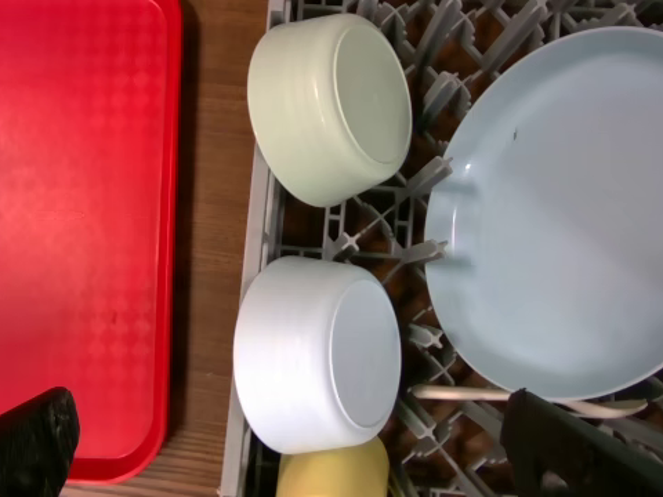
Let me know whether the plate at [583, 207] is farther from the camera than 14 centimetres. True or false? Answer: true
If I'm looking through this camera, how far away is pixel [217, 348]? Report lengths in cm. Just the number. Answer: 34.4
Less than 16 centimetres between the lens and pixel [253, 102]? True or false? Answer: false
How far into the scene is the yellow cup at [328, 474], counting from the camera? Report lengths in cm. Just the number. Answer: 25.8
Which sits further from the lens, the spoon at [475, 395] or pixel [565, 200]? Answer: spoon at [475, 395]
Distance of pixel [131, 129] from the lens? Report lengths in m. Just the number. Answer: 0.351
